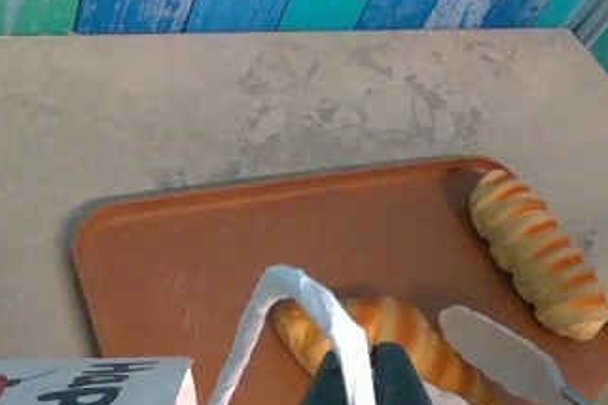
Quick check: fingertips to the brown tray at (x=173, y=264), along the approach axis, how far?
The brown tray: 0.296 m.
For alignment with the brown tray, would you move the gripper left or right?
It's left for the brown tray.
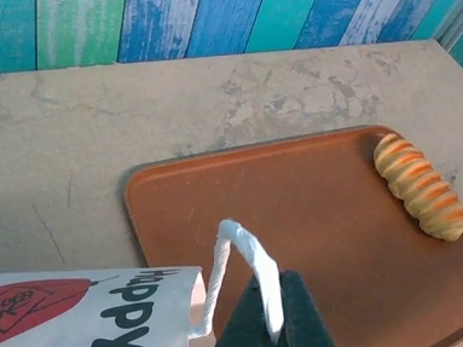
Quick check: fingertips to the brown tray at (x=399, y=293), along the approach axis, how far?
The brown tray: 0.284 m.
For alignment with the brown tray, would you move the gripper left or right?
It's right for the brown tray.
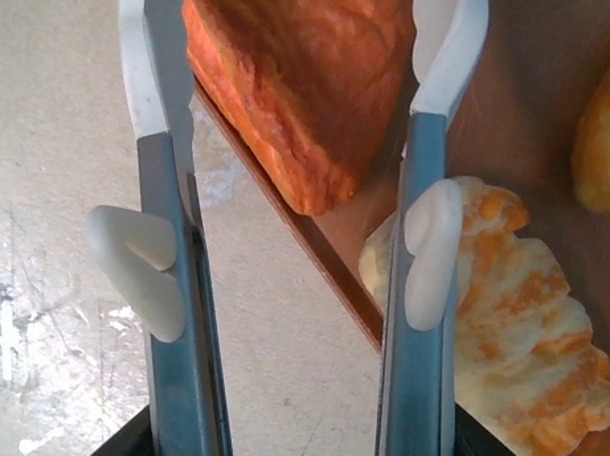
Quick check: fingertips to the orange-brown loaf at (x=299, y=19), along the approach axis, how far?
The orange-brown loaf at (x=299, y=19): 0.098 m.
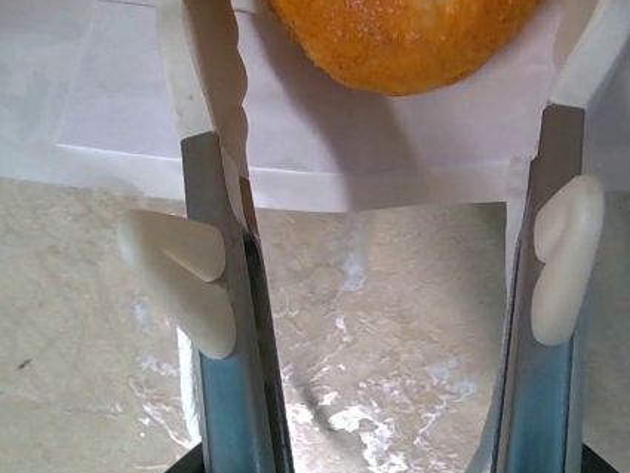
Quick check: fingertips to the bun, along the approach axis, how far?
The bun: 0.047 m.
